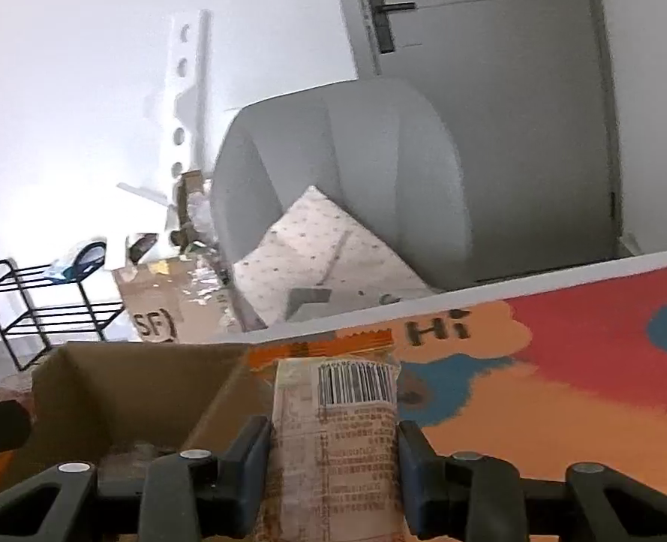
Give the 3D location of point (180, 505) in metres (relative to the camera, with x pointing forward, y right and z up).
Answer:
(0.076, -0.023, -0.034)

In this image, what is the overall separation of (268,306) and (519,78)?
1289 millimetres

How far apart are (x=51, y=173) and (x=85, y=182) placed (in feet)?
0.526

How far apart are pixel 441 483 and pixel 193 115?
185.6 cm

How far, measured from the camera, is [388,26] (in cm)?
172.2

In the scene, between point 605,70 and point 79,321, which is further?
point 79,321

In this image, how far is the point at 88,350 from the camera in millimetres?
341

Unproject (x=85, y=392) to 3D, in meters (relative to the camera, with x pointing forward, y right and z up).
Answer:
(0.354, -0.171, -0.082)

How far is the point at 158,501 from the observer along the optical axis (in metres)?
0.077

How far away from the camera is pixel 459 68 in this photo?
1.766m

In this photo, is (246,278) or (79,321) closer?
(246,278)

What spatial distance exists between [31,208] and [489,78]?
1.814 m

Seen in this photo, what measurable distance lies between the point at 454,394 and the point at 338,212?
685 mm

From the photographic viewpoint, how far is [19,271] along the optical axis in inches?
84.99

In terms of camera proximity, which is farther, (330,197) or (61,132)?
(61,132)

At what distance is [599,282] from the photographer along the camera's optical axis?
18.67 inches

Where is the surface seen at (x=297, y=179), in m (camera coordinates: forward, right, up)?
(1.074, -0.069, 0.177)

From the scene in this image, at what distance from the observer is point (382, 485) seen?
11.9cm

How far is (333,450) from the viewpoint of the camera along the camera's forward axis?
12.7cm

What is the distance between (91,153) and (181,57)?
20.28 inches

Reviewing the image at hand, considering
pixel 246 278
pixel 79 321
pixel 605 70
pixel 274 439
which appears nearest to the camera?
pixel 274 439

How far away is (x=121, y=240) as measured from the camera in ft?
5.814

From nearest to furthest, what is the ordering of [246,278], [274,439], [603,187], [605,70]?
[274,439] → [246,278] → [605,70] → [603,187]
